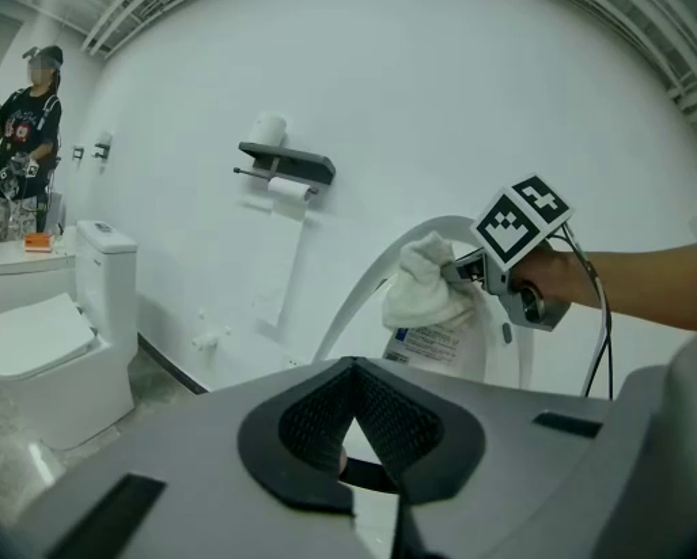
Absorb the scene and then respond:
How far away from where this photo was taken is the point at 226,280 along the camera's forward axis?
65.6cm

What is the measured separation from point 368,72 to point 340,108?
0.161m

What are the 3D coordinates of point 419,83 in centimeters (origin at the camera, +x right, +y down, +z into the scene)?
(21.3, -58.1, 43.7)

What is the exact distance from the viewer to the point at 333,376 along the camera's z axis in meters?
0.098

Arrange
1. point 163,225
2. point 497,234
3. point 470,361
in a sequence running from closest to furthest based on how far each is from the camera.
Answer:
1. point 497,234
2. point 470,361
3. point 163,225

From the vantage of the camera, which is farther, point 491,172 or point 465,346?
point 491,172

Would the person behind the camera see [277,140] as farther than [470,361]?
Yes

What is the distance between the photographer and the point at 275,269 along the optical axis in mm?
545

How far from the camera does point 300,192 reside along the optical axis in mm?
466

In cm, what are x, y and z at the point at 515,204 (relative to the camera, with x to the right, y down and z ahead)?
(15.6, -6.7, 15.1)

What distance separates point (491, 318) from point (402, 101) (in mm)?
612

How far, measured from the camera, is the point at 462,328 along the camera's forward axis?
0.375 m

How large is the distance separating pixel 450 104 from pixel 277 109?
0.547 m

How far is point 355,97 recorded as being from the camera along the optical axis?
18.91 inches

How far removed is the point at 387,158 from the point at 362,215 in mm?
176

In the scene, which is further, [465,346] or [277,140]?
[277,140]

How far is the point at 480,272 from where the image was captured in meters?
0.233

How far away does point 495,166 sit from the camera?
17.47 inches

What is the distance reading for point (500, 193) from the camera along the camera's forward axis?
161 mm

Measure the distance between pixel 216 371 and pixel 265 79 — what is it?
115.9cm

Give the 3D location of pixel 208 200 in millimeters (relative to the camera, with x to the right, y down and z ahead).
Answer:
(-513, -280, 629)

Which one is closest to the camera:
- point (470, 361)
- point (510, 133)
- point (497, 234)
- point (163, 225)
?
point (497, 234)

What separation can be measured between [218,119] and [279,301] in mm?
745
